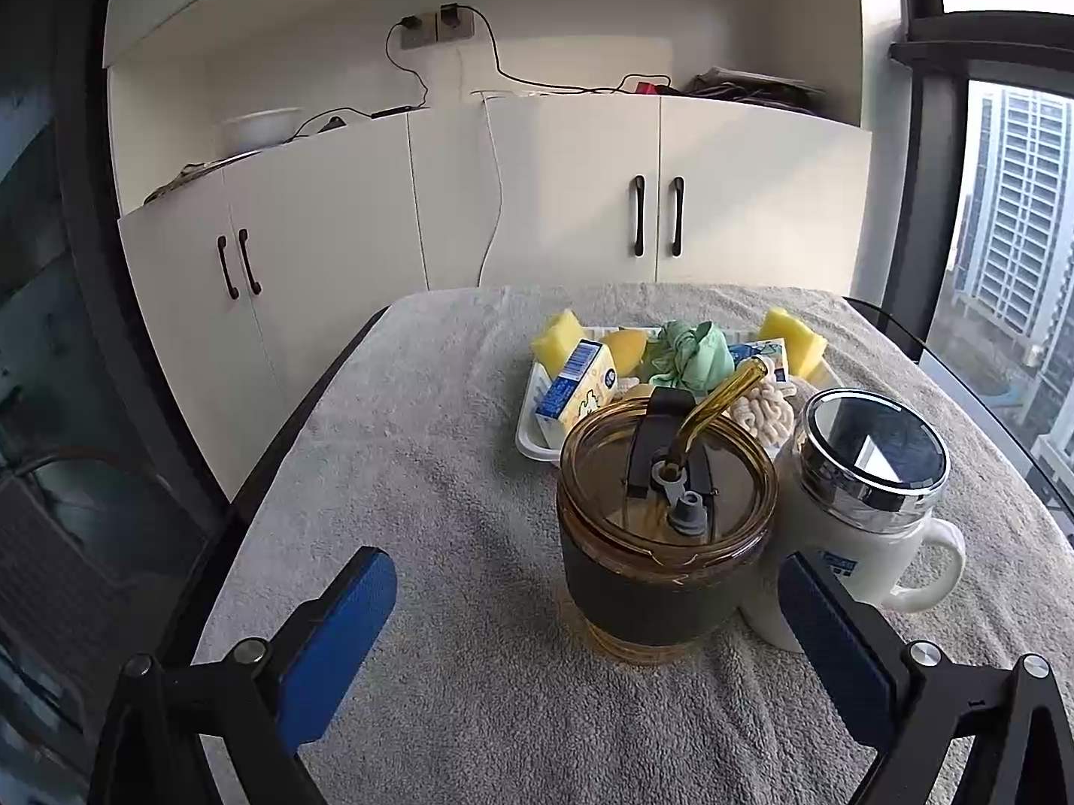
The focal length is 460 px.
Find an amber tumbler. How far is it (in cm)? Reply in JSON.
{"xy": [664, 534], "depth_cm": 15.3}
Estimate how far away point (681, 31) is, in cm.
76.9
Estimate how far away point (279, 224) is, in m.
0.626
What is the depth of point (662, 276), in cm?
72.6
